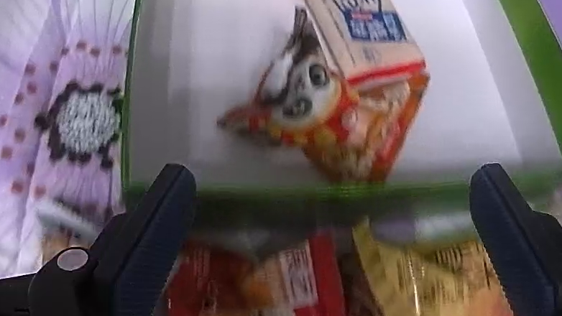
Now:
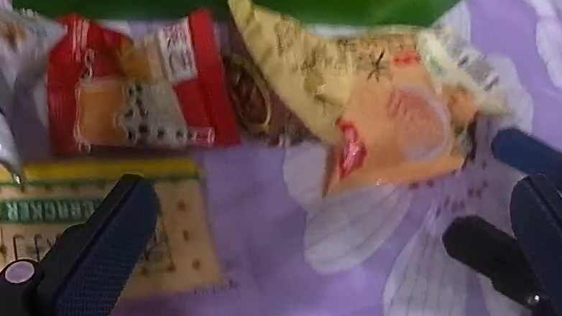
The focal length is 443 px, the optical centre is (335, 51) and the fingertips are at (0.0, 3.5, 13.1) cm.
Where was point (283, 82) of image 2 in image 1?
out of view
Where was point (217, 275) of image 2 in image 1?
out of view
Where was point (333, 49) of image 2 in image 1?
[451, 282]
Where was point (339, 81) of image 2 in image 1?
[453, 312]
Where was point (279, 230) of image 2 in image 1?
out of view
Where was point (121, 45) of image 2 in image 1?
[242, 271]
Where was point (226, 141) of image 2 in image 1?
out of view
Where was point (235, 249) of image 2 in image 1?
out of view
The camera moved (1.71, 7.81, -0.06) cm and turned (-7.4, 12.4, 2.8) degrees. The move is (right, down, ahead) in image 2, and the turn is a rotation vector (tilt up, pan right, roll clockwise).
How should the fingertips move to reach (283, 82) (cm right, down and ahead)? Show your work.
Match in image 1: out of view, so can't triangulate
Estimated depth ≈ 17.2 cm
Right of the camera = (x - centre x) × depth / focal length = (283 - 335) × 17.2 / 443 = -2.0 cm
Down from the camera = (y - centre y) × depth / focal length = (82 - 51) × 17.2 / 443 = 1.2 cm
From the fingertips = (right, down, depth) - fingertips = (-2.0, 1.2, 17.2) - (0.0, 3.5, 13.1) = (-2.0, -2.3, 4.1) cm
Is that point where the fingertips would close? no
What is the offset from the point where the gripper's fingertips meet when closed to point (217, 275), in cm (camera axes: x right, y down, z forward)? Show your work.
Match in image 1: out of view, so can't triangulate
Estimated depth ≈ 14.6 cm
Right of the camera ≈ -4.4 cm
Down from the camera ≈ 8.3 cm
From the fingertips = (right, down, depth) - fingertips = (-4.4, 8.3, 14.6) - (0.0, 3.5, 13.1) = (-4.4, 4.8, 1.5) cm
Is that point where the fingertips would close? no
